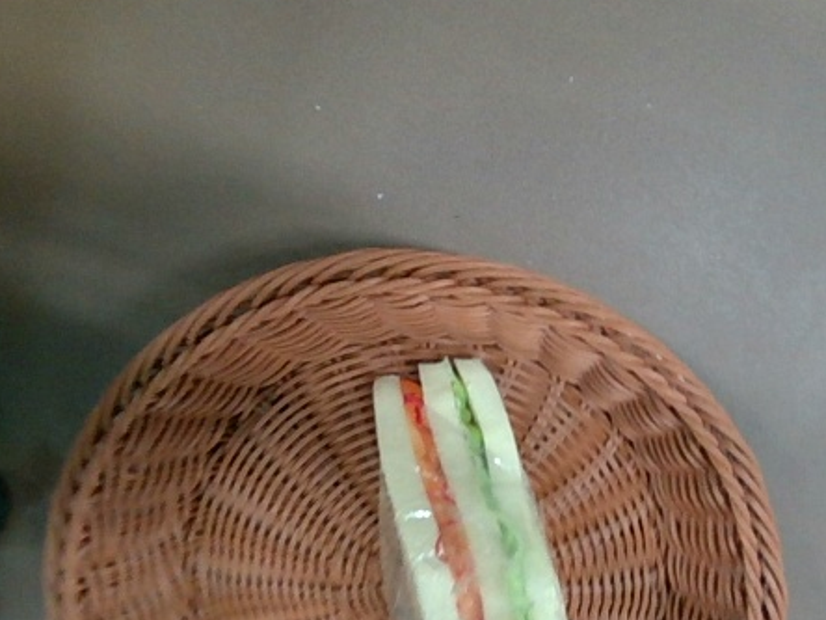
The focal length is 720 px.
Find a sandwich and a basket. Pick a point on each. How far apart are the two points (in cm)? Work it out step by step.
Sandwich: pixel (473, 566), depth: about 23.9 cm
Basket: pixel (213, 546), depth: about 32.7 cm
Difference in the image plane: about 12.3 cm
Depth difference = 32.7 - 23.9 = 8.8 cm
Distance = sqrt(difference in the image plane^2 + depth difference^2) = sqrt(12.3^2 + 8.8^2) = 15.1 cm
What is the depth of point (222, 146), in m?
0.30
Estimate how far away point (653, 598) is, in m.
0.33
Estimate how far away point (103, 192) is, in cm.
29.9
